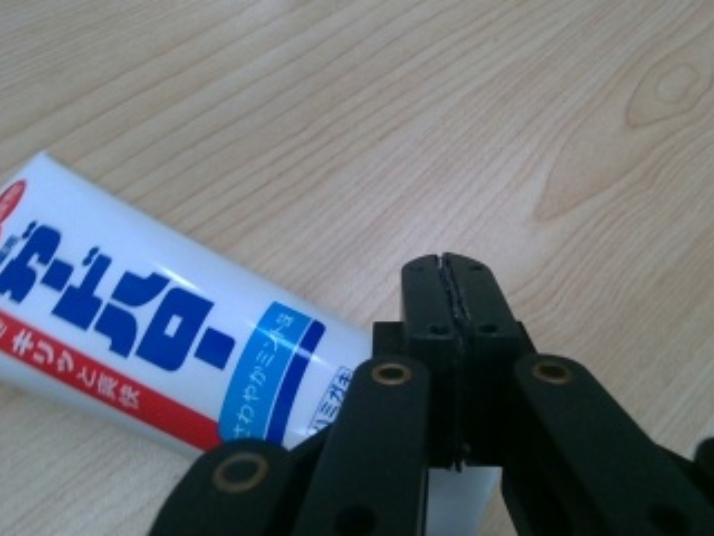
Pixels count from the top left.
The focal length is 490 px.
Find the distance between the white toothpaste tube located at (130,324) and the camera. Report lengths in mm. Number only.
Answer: 115
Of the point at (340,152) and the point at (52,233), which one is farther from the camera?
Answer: point at (340,152)
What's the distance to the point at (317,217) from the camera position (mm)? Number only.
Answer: 153
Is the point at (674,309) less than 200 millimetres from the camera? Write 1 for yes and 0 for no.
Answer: 1
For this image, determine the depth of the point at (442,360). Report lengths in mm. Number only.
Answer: 77
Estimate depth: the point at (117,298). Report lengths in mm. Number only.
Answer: 117
